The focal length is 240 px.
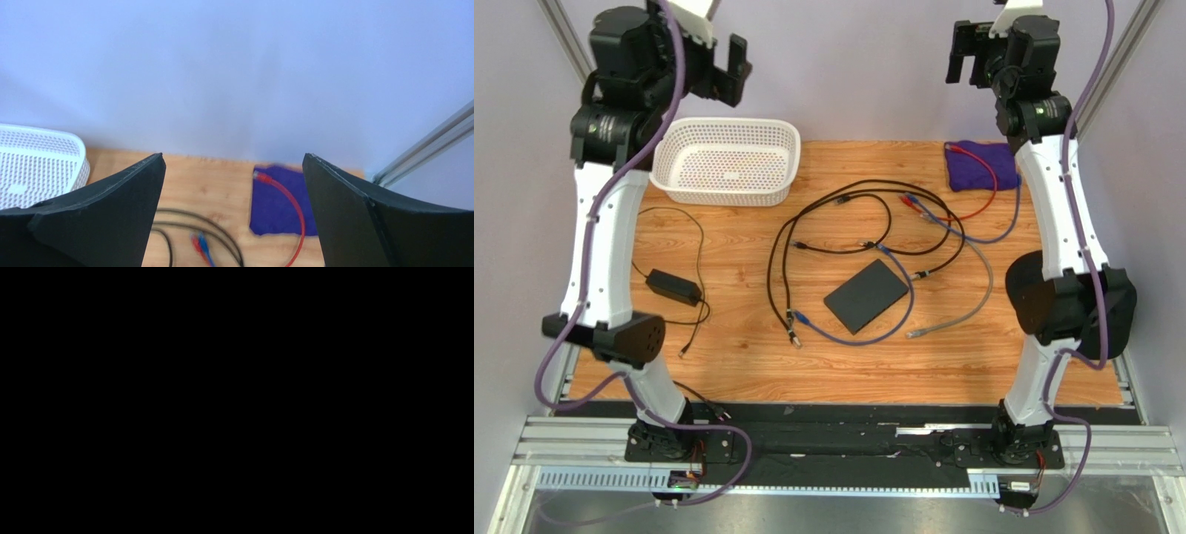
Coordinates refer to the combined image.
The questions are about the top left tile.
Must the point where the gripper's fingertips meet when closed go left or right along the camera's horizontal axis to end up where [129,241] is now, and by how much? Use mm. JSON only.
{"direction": "left", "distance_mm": 44}

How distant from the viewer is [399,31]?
30.1cm

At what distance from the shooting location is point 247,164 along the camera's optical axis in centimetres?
60.8

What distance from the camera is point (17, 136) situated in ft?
1.774

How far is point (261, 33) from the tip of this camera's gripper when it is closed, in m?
0.225

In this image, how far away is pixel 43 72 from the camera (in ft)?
1.324

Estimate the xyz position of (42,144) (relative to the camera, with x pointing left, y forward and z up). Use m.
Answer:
(0.443, 0.547, -0.026)

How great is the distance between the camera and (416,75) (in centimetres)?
35.3

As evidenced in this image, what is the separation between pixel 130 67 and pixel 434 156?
1.927 feet

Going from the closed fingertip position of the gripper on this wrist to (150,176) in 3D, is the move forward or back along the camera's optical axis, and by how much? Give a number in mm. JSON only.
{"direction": "back", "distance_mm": 24}

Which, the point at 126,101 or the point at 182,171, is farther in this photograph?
the point at 182,171

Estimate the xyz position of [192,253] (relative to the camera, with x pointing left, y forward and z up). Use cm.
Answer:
(8.7, 49.9, -25.3)

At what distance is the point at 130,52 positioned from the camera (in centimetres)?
35.4

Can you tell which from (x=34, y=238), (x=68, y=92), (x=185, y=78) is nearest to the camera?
(x=34, y=238)

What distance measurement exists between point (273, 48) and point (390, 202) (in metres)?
0.295

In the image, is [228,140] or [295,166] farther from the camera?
[295,166]

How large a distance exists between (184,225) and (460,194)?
1.762 feet

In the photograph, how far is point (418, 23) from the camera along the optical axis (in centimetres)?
29.1

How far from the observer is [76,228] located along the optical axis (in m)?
0.068

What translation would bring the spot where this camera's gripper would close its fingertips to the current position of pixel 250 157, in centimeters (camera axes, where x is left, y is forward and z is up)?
(-4.2, 44.4, -4.4)

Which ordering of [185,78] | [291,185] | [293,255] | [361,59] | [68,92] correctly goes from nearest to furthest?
1. [361,59]
2. [185,78]
3. [68,92]
4. [293,255]
5. [291,185]

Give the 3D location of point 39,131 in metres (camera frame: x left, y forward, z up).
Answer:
(0.437, 0.531, 0.003)

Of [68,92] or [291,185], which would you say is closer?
[68,92]

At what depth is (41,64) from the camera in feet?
1.276

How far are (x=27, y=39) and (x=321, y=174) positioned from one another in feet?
1.465

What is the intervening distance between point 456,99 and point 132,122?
594 mm

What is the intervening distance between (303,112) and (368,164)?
0.270 m
